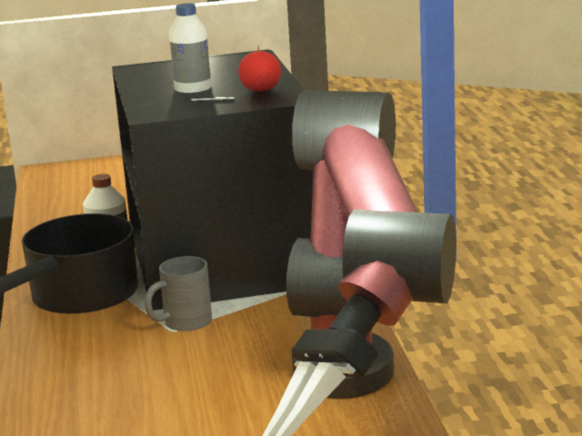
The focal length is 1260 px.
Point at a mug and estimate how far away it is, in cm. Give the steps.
Pixel: (182, 294)
Edge pixels: (173, 258), (180, 329)
Size in the image = sqrt((180 - 173)**2 + (329 - 258)**2) = 71 px
Real size ~ 10.7 cm
Distance from the camera = focal length * real size / size in the image = 1260 * 10.7 / 71 = 189.9 cm
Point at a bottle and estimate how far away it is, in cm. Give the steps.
Pixel: (189, 51)
Edge pixels: (171, 49), (207, 46)
Size in the image = sqrt((207 - 171)**2 + (49 - 46)**2) = 36 px
Real size ~ 5.5 cm
Distance from the camera = focal length * real size / size in the image = 1260 * 5.5 / 36 = 192.5 cm
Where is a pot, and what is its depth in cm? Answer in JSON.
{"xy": [80, 272], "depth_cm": 187.2}
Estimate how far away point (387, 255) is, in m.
1.390
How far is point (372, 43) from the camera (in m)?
5.414
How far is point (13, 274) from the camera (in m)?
1.762
